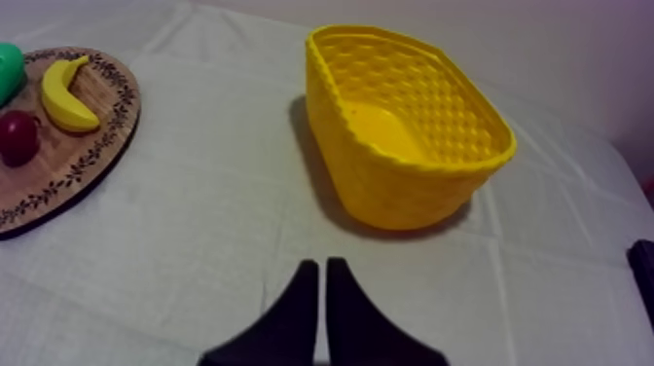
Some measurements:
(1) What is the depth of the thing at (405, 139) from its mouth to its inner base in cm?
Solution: 10
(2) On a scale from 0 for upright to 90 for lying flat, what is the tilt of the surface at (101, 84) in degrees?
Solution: 81
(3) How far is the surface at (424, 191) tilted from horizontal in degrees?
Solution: 84
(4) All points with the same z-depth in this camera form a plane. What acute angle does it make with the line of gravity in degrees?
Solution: 45
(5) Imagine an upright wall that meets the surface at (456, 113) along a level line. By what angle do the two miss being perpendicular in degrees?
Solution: 80
